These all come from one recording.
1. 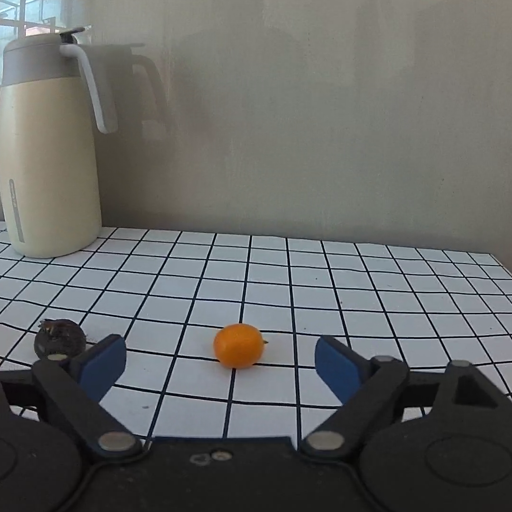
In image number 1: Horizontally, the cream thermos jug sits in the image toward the left.
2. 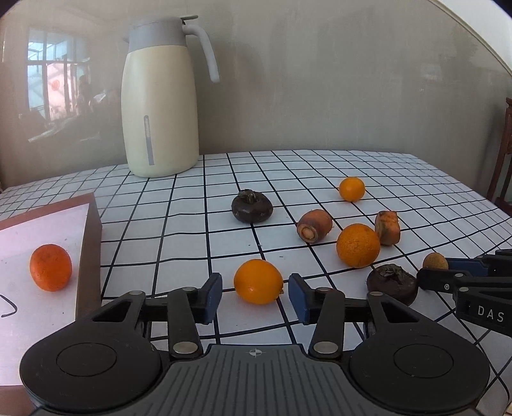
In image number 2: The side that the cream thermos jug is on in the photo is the left.
